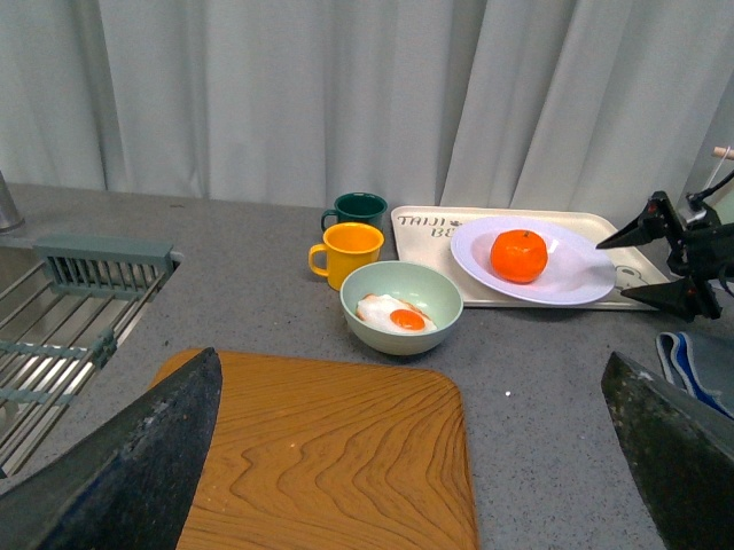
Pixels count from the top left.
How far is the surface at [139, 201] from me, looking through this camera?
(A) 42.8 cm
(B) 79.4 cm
B
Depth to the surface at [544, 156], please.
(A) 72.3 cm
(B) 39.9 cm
A
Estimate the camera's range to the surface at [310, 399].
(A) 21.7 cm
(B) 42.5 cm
B
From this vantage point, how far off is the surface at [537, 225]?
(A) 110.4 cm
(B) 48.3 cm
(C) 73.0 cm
C
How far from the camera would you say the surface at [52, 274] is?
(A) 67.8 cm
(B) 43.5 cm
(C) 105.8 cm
A
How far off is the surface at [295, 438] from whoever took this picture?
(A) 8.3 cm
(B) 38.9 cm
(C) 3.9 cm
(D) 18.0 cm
B
